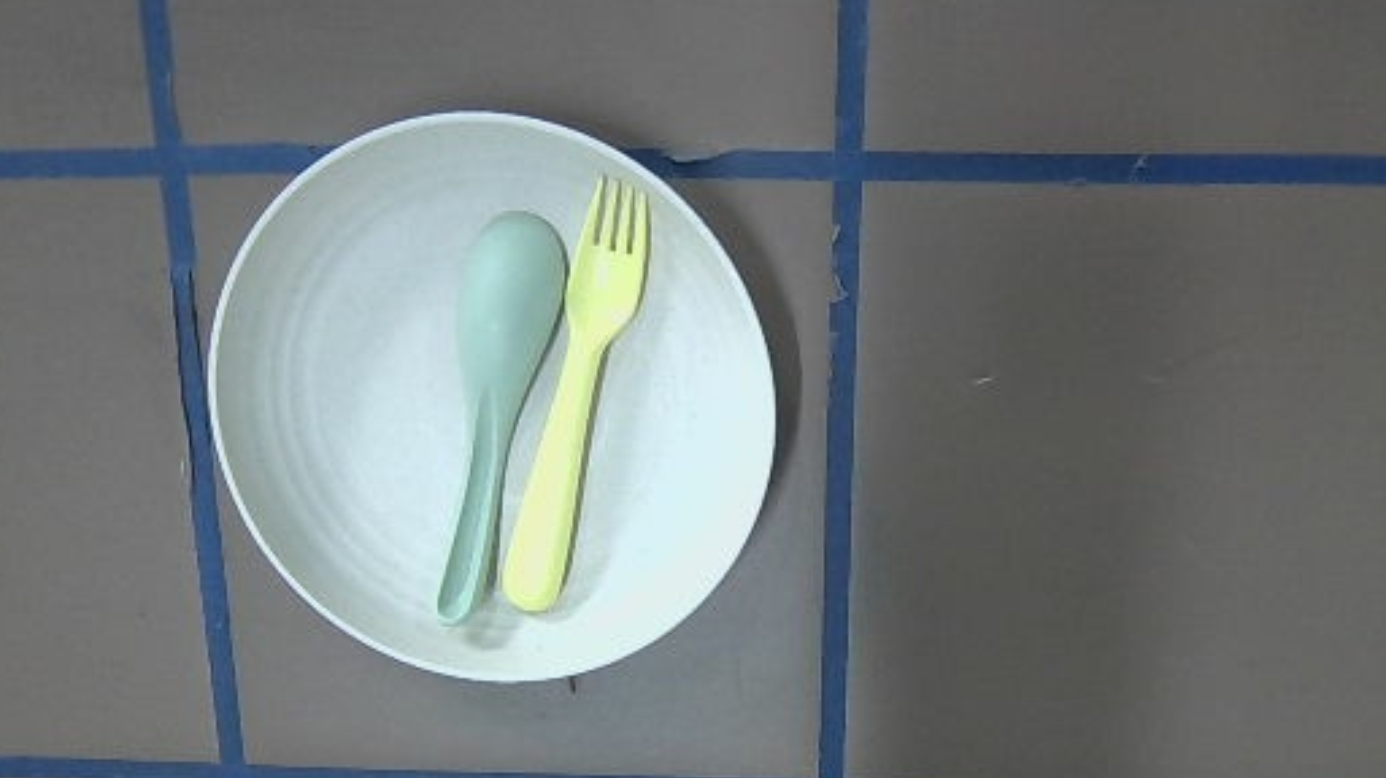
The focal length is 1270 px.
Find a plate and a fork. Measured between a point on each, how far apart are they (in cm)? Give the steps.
Plate: pixel (336, 398), depth ≈ 46.7 cm
Fork: pixel (606, 279), depth ≈ 44.6 cm
Difference in the image plane ≈ 11.0 cm
Depth difference = 46.7 − 44.6 = 2.1 cm
Straight-line distance = √(difference in the image plane² + depth difference²) = √(11.0² + 2.1²) = 11.2 cm
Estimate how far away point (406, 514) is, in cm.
47.9
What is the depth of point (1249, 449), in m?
0.457
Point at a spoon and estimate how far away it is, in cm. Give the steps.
Location: (517, 266)
Edge pixels: (456, 622), (524, 214)
Size in pixels = √((524 − 456)² + (622 − 214)²) = 414 px
Physical size ≈ 15.0 cm
Depth = focal length × physical size ÷ size in pixels = 1270 × 15.0 ÷ 414 = 46.0 cm
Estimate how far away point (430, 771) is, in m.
0.508
